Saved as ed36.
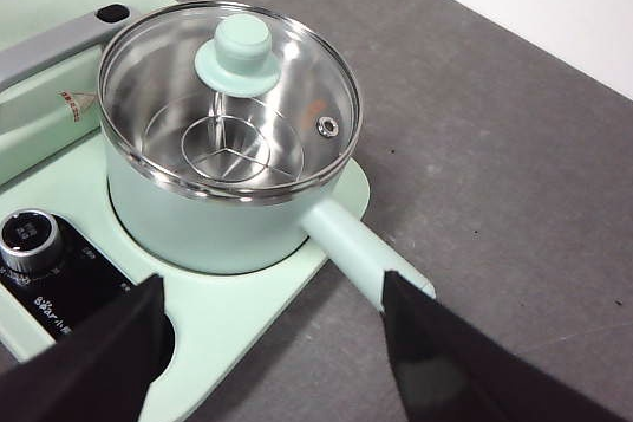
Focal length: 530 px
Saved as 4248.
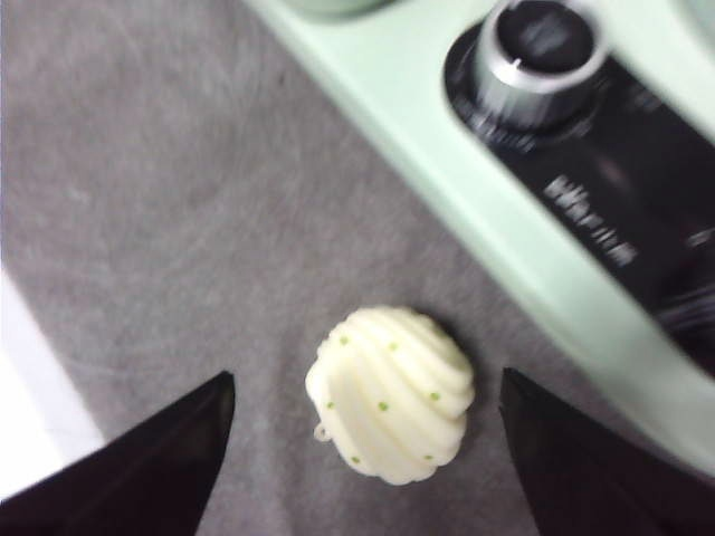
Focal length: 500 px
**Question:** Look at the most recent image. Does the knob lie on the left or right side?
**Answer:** right

